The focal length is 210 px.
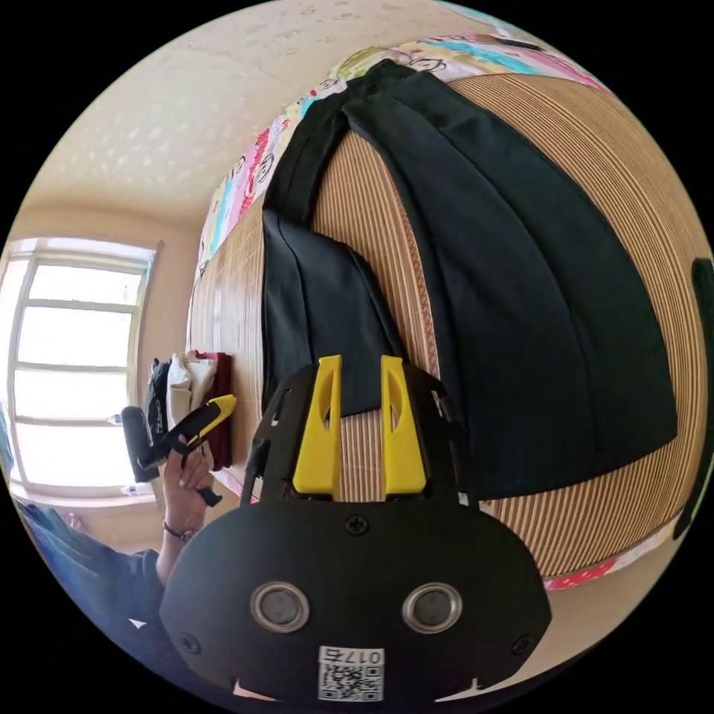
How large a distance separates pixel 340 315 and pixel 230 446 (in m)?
0.522

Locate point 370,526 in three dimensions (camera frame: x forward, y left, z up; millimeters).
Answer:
(44, -3, -42)

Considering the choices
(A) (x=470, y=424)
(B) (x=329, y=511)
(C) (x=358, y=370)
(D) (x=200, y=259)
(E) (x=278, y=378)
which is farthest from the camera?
(D) (x=200, y=259)

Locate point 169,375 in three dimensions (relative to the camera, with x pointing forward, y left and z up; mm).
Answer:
(481, 572, -36)

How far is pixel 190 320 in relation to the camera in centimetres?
87.9

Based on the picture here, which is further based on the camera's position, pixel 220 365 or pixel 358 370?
pixel 220 365

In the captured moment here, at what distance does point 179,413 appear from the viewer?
38.2 centimetres

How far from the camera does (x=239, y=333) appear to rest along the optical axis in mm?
486

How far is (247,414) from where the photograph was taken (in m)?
0.450

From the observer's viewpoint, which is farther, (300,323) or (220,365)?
(220,365)

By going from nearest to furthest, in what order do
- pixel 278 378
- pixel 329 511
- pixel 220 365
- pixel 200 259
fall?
pixel 329 511, pixel 278 378, pixel 220 365, pixel 200 259

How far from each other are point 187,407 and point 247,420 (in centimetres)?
16.4

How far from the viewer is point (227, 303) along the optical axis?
0.549 m

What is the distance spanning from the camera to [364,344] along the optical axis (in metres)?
0.252

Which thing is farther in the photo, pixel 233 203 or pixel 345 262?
pixel 233 203

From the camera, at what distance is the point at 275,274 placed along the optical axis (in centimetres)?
35.9

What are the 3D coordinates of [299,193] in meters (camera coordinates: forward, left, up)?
(0.340, 0.122, 0.356)

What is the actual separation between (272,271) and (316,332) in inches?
7.28

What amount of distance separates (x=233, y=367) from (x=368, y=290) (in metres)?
0.446

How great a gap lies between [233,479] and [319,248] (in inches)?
25.60

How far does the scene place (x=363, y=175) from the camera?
0.262 meters

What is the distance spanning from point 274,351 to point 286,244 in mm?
198

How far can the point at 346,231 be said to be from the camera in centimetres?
27.7
